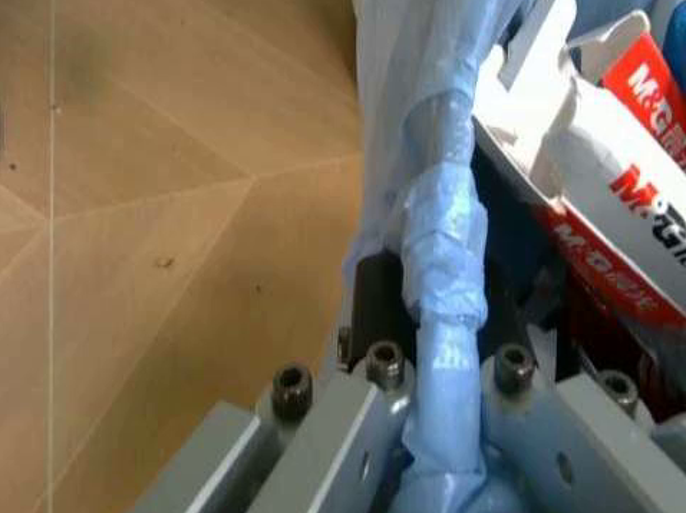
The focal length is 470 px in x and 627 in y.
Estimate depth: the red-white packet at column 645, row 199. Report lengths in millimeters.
85
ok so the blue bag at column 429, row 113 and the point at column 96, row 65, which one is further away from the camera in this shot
point at column 96, row 65
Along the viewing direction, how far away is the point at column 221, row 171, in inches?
20.6
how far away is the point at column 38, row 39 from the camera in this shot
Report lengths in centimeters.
56.7
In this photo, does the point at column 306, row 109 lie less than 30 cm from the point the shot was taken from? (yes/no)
no
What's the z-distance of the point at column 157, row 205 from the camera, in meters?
0.499
